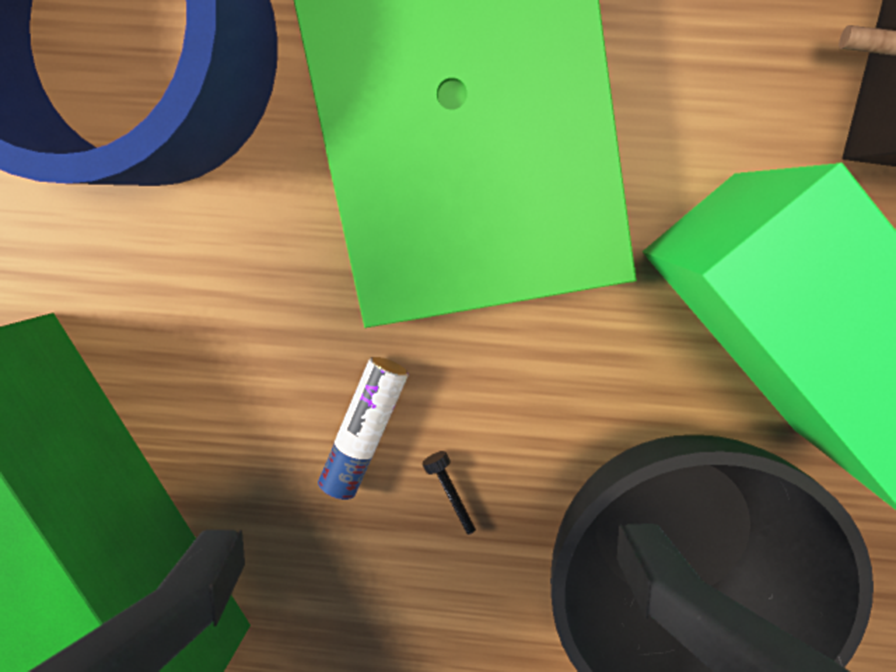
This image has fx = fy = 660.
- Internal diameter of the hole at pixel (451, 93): 0.009 m
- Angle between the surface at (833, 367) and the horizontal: 0 deg
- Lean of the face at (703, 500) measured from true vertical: 90 deg
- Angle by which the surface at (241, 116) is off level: 90 deg
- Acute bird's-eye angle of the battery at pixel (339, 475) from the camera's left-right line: 66 deg
